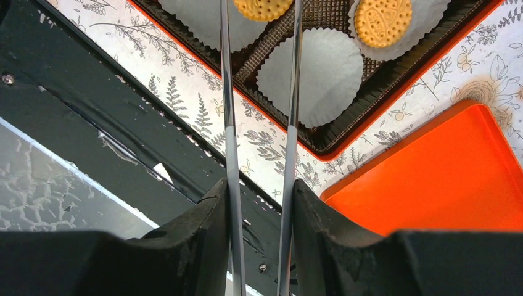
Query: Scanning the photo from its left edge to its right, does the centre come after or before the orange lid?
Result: Before.
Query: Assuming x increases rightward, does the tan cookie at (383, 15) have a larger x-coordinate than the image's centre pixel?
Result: Yes.
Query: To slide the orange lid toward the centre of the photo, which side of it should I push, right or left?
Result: Right.
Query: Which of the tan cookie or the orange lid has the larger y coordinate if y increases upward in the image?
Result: The tan cookie.
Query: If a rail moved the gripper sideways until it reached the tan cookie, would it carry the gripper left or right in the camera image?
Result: Right.
